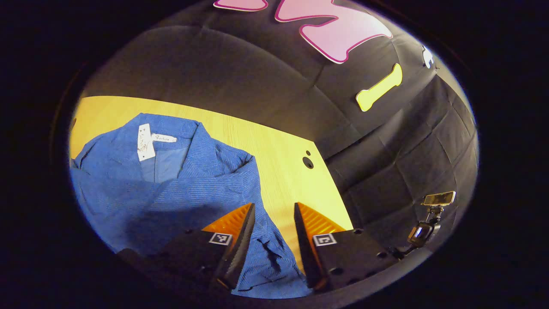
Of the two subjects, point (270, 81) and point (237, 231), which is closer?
point (237, 231)

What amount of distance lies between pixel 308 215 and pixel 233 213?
6.8 cm

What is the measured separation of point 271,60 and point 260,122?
0.22 m

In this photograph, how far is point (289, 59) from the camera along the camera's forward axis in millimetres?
212

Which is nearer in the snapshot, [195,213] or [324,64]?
[195,213]

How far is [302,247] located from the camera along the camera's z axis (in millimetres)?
78

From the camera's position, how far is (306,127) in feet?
1.49

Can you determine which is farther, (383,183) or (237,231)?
(383,183)

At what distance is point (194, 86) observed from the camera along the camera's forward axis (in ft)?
0.73

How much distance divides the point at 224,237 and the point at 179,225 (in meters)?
0.11

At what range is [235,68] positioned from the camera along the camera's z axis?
0.696 feet

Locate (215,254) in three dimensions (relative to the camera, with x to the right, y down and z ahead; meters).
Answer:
(-0.033, 0.060, 0.053)

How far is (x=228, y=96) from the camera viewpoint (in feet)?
0.92

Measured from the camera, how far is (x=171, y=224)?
117mm

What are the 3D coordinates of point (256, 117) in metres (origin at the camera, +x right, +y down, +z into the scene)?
(-0.054, -0.135, 0.375)

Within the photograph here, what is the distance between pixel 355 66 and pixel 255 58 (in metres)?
0.25

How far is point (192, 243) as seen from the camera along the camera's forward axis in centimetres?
5.8
